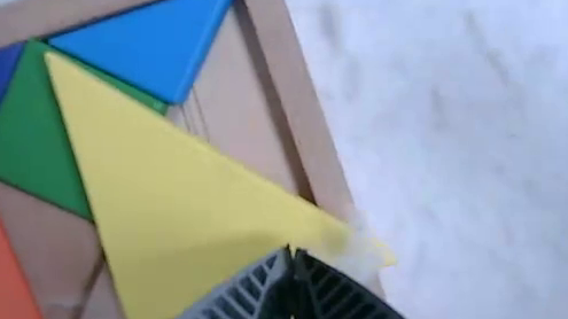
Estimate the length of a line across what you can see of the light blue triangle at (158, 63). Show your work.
Actual size: about 2.5 cm
Opposite edges: (140, 7), (172, 103)
Size in pixels = sqrt((172 - 140)^2 + (103 - 7)^2) = 101 px
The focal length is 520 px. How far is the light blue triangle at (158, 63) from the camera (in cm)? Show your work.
Depth = focal length * actual size / size in pixels = 520 * 2.5 / 101 = 12.9 cm
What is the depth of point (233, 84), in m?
0.14
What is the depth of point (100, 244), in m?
0.14
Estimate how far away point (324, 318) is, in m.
0.10
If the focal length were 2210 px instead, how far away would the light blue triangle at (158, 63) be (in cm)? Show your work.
Depth = focal length * actual size / size in pixels = 2210 * 2.5 / 101 = 54.7 cm
